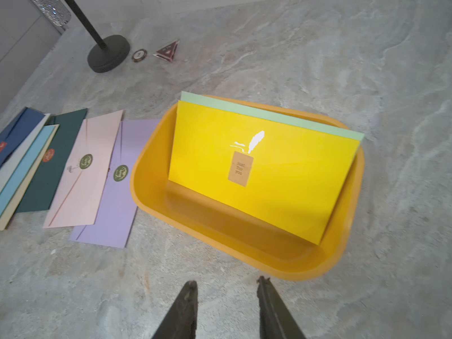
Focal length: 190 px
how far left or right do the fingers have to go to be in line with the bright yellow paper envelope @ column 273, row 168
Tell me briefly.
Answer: Maybe 51 mm right.
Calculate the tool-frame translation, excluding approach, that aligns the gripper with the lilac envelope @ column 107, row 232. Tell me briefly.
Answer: Go 187 mm left and 112 mm down.
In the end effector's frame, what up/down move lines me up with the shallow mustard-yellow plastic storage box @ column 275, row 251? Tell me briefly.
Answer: Move 87 mm down.
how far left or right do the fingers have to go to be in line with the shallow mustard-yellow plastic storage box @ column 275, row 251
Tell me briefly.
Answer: Maybe 57 mm right.
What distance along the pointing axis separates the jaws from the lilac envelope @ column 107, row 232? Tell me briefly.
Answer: Something like 166 mm.
